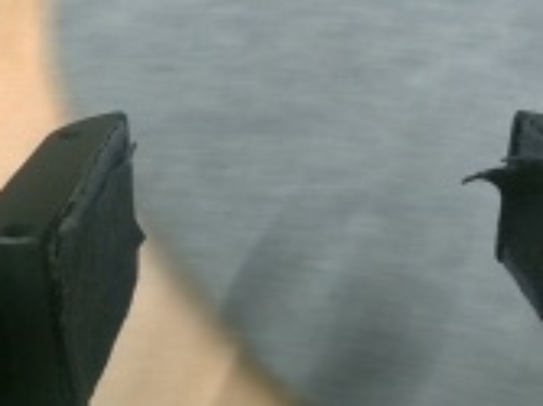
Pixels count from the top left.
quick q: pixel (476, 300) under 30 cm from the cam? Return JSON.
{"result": true}
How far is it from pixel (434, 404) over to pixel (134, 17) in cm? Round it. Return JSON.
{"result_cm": 11}
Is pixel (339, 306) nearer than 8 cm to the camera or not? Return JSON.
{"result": false}
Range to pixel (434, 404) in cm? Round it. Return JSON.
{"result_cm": 14}
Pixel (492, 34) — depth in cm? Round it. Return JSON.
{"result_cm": 17}
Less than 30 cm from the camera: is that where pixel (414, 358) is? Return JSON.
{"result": true}
